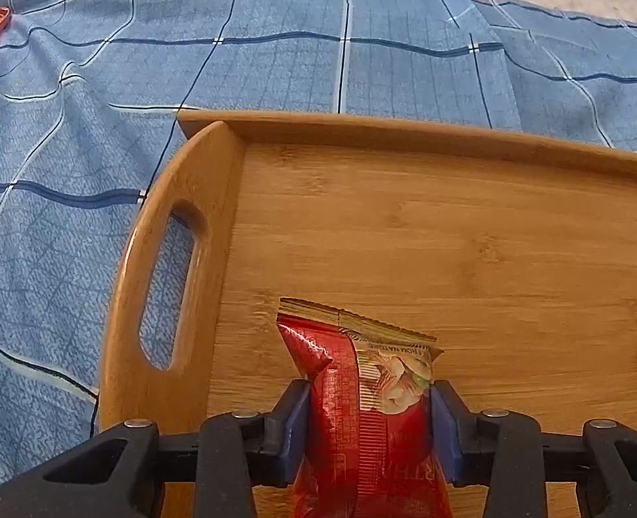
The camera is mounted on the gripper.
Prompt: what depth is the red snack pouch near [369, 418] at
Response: about 13.4 cm

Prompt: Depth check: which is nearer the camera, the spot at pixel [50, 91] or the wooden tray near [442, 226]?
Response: the wooden tray near [442, 226]

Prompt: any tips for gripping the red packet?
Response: squeeze gently, don't crush it

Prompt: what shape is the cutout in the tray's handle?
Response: elongated rounded slot

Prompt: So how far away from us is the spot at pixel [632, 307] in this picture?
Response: about 22.2 cm

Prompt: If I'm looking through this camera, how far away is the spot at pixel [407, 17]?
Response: about 40.8 cm

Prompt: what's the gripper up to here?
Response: It has a red packet between its jaws over a wooden tray, either picking it up or putting it down.

